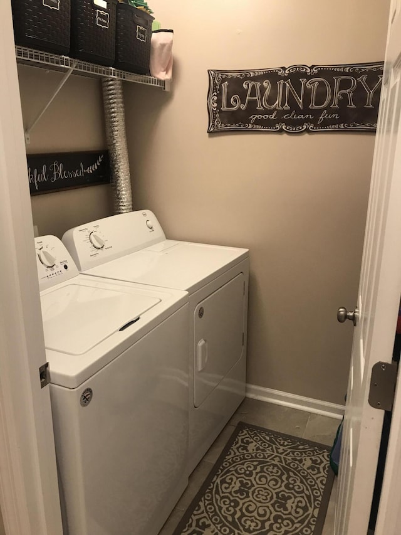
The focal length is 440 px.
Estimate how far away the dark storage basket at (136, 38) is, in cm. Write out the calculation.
Opposite edges: (135, 7), (131, 72)
Actual size ≈ 30.0 cm
Size in pixels = √((135 − 131)² + (72 − 7)²) = 65 px
Distance from the camera = focal length × actual size / size in pixels = 440 × 30.0 / 65 = 203.1 cm
